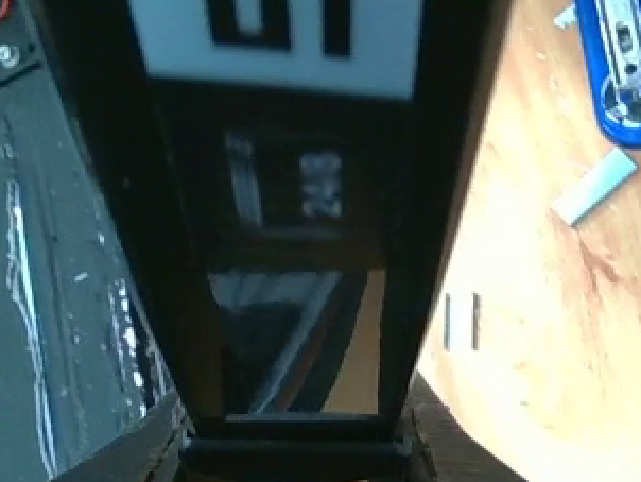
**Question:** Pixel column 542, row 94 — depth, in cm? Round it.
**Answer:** 37 cm

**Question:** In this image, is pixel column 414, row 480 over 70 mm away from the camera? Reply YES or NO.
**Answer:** YES

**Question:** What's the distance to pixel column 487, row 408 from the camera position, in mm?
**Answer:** 355 mm

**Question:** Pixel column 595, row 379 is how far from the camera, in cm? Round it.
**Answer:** 34 cm

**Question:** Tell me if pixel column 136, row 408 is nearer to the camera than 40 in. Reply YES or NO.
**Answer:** YES

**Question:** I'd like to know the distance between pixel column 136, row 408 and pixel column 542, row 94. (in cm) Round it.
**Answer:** 26 cm

